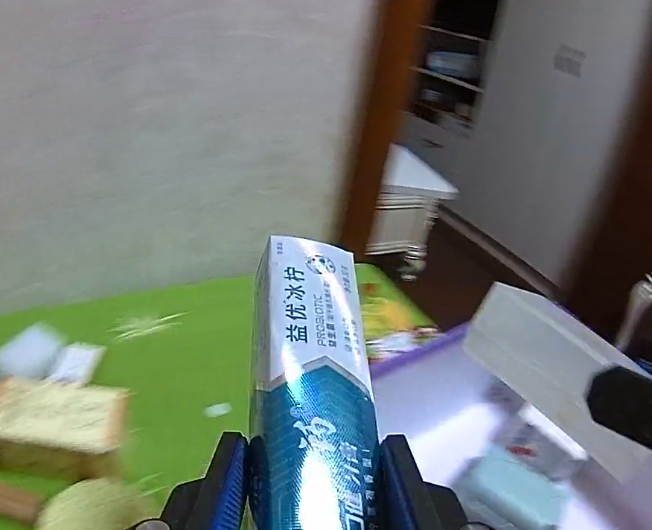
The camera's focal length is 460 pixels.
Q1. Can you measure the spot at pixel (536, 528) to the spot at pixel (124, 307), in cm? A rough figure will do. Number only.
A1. 42

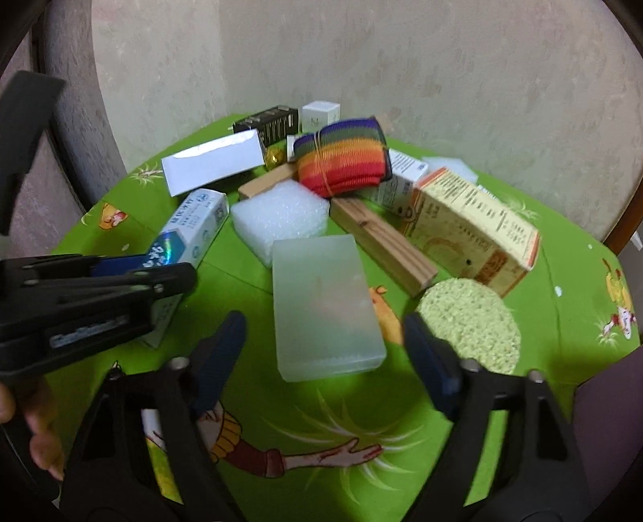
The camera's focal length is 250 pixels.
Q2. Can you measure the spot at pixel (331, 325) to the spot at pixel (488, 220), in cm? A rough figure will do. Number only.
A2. 12

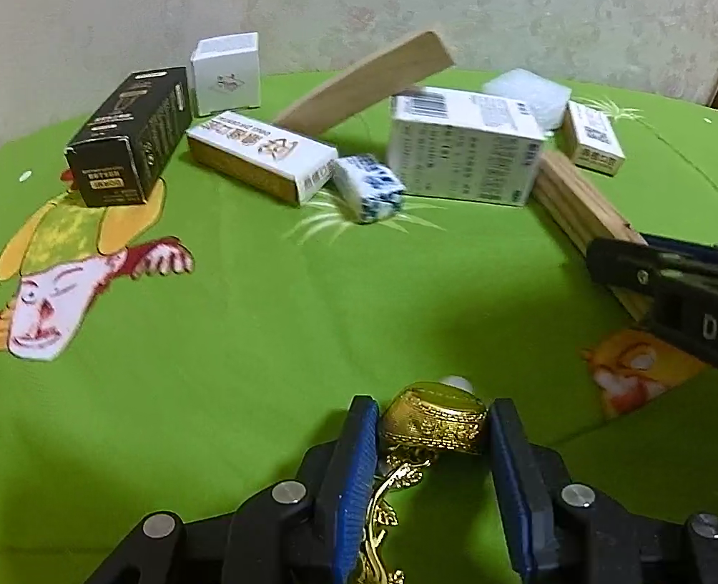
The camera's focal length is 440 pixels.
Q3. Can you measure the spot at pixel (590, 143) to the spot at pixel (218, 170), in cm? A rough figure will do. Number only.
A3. 21

